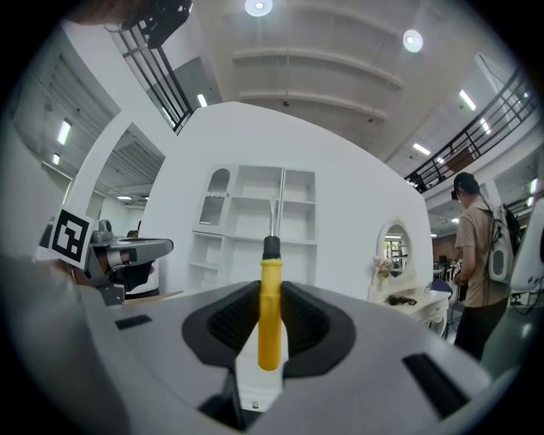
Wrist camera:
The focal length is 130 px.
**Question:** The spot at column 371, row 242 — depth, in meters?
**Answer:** 1.11 meters

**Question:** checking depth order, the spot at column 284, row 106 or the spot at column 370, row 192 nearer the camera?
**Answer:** the spot at column 370, row 192

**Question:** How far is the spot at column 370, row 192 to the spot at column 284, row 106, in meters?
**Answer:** 4.47 meters

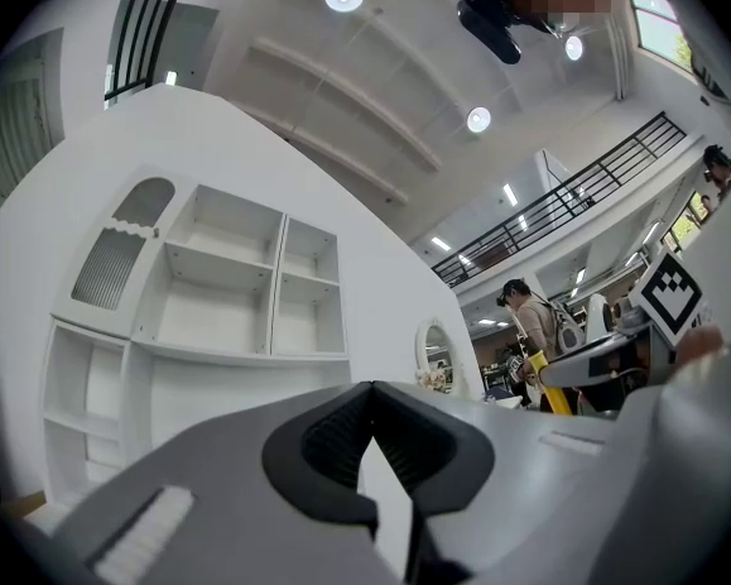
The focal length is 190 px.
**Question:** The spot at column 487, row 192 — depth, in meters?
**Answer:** 4.48 meters

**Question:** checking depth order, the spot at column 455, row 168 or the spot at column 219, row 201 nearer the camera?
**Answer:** the spot at column 219, row 201

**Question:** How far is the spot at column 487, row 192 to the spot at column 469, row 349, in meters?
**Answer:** 4.91 meters

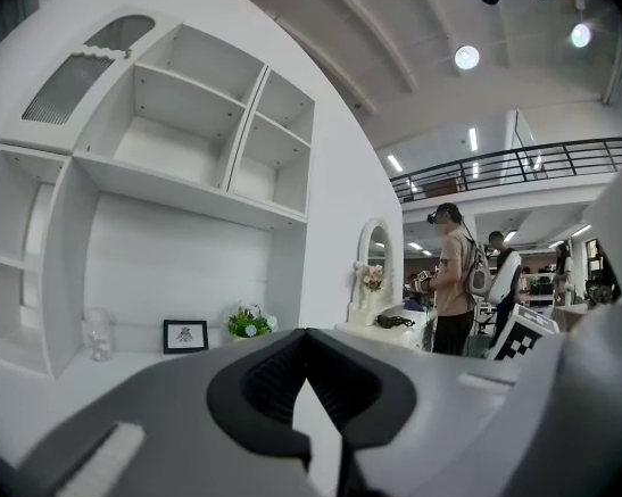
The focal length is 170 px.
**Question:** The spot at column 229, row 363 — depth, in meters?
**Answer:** 0.06 meters

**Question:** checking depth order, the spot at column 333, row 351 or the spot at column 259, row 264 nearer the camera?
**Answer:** the spot at column 333, row 351

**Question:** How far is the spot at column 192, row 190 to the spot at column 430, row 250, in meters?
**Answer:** 7.59 meters

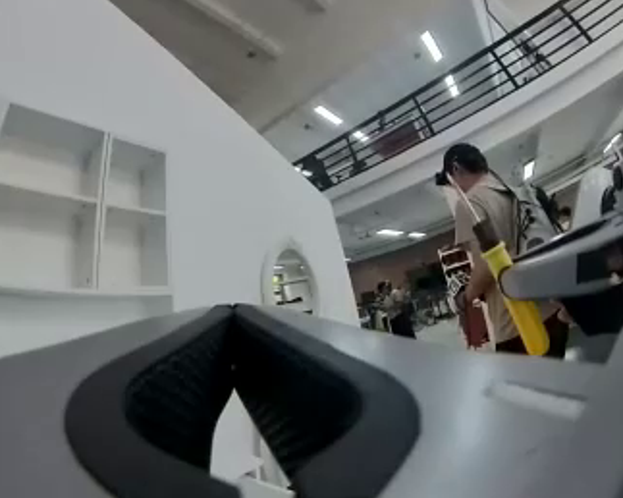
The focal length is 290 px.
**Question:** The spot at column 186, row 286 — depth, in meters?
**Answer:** 1.34 meters

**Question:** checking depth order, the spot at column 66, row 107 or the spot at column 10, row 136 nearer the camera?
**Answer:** the spot at column 10, row 136

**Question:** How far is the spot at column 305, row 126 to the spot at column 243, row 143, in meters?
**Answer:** 4.40 meters

